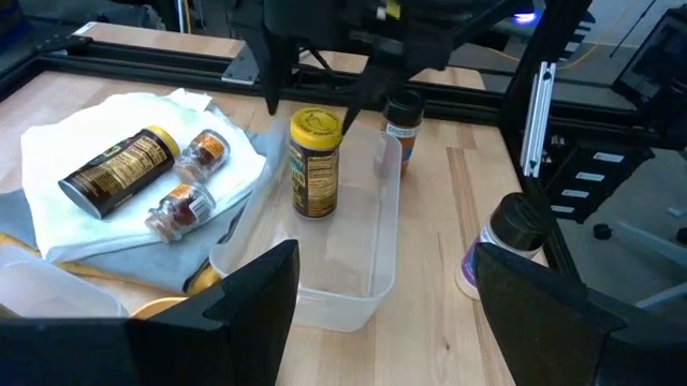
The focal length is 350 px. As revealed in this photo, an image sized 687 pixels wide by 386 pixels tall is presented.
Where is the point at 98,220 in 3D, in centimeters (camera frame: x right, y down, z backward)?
(-24.9, 2.4, -34.5)

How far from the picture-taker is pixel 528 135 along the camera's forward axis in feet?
1.575

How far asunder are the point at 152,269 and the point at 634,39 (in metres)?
3.899

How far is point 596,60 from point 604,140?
3037mm

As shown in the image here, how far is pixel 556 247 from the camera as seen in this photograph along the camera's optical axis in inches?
15.32

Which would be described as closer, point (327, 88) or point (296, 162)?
point (296, 162)

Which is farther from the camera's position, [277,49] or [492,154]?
[492,154]

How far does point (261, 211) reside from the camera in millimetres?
384

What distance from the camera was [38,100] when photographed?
0.478m

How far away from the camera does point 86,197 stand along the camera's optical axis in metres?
0.323

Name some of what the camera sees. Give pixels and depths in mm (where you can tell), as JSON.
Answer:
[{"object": "clear tray", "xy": [354, 272]}, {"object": "white cloth", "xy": [130, 129]}, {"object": "yellow-lidded jar", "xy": [313, 161], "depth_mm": 322}]

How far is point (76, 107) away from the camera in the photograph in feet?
1.554

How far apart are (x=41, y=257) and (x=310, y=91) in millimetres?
380

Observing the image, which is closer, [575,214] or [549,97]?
[549,97]

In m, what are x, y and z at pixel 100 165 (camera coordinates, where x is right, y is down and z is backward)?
(-0.245, -0.031, -0.342)

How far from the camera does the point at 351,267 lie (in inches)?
13.78

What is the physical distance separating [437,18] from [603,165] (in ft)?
1.632

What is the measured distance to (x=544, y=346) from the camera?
72 mm
